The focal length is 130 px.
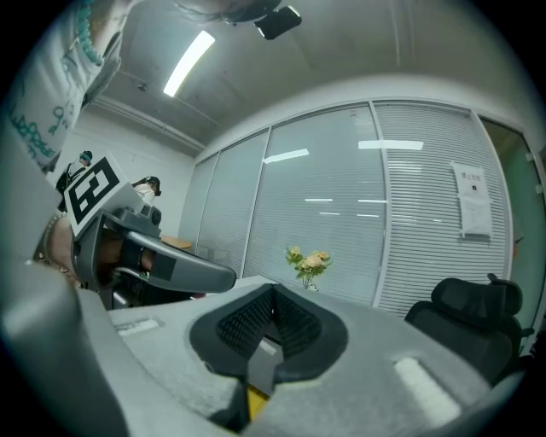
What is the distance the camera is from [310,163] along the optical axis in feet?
3.373

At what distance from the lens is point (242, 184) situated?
149.0 centimetres

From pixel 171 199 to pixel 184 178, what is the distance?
585mm

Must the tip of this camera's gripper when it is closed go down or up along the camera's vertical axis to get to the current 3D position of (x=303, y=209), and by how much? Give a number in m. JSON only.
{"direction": "up", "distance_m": 0.134}

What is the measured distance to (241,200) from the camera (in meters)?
1.444

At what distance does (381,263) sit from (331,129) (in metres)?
1.138

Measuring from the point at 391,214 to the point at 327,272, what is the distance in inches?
21.63

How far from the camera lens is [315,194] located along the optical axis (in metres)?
0.956

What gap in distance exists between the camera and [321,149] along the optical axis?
99.1cm

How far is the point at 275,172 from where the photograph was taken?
122.2 centimetres

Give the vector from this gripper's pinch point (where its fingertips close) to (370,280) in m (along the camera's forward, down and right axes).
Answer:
(0.526, 0.314, 0.593)

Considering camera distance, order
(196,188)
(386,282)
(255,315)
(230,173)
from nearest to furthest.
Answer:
(255,315), (386,282), (230,173), (196,188)

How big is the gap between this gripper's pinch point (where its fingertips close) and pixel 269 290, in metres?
0.010

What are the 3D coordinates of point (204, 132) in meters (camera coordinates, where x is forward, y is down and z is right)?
(2.752, -2.280, -1.822)

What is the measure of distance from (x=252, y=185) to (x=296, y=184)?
20.94 inches

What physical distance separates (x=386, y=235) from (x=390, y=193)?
27.0cm

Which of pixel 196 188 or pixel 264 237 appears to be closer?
pixel 264 237

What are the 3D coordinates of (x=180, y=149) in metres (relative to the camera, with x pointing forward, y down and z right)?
(2.552, -1.740, -2.321)

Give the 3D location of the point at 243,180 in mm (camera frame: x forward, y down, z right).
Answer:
(1494, -475, -367)

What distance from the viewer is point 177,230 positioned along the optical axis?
2524 mm

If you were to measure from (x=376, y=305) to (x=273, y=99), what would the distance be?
2.641 m

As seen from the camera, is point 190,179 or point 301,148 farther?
point 190,179

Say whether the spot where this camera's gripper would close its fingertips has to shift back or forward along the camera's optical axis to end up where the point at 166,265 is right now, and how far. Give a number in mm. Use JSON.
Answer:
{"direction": "back", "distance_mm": 28}

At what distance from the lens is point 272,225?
3.695 feet

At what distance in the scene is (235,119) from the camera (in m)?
2.099

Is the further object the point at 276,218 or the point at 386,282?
the point at 276,218

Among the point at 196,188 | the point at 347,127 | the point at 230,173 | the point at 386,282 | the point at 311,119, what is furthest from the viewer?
the point at 196,188
